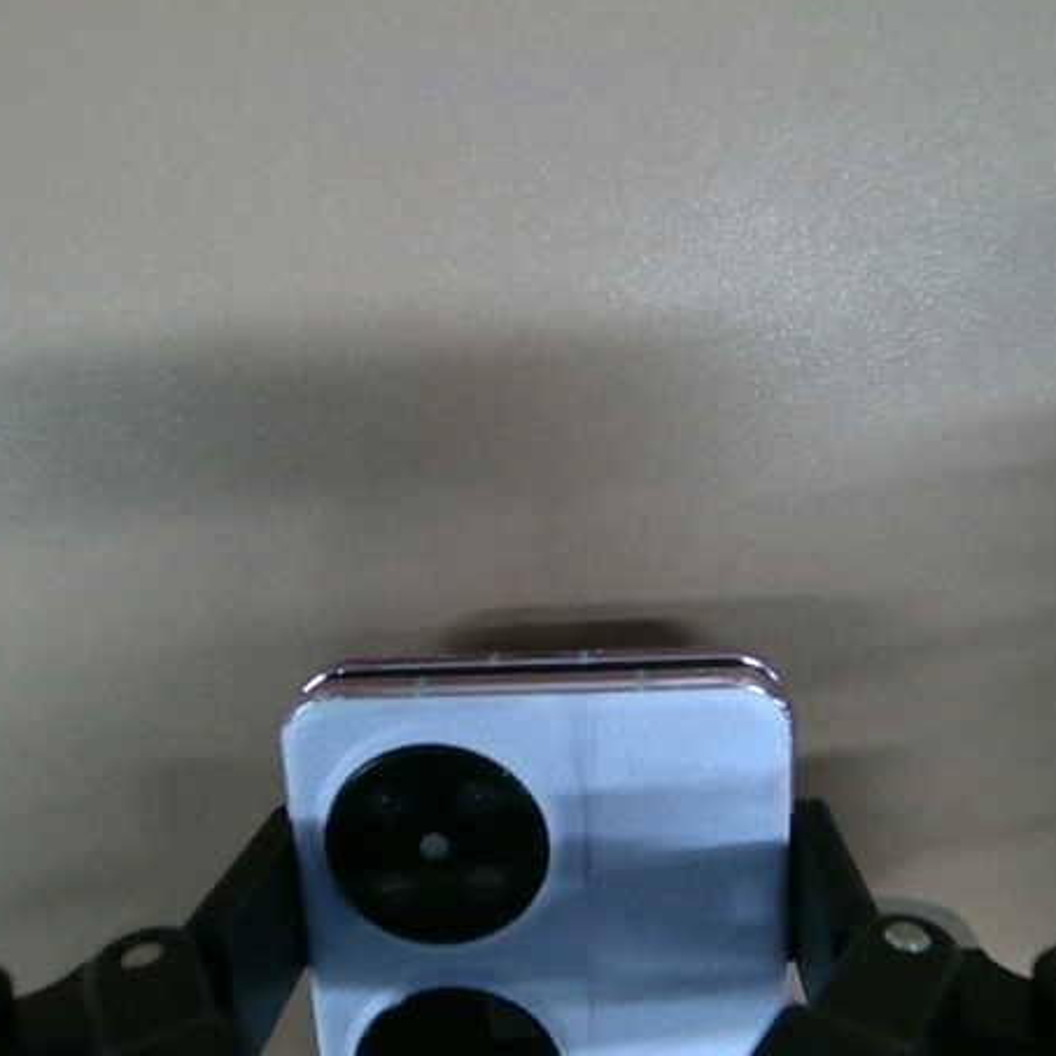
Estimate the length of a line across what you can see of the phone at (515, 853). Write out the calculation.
Actual span ≈ 7.4 cm
Edge pixels: (297, 853), (786, 853)
Span in the image = 786 - 297 = 489 px
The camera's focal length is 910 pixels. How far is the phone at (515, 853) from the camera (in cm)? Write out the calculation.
Depth = focal length · actual span / span in the image = 910 · 7.4 / 489 = 13.8 cm
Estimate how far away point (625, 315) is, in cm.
15.2
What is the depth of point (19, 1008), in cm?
10.5
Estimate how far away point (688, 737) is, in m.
0.132
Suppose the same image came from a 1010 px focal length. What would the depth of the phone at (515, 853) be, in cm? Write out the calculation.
Depth = focal length · actual span / span in the image = 1010 · 7.4 / 489 = 15.3 cm
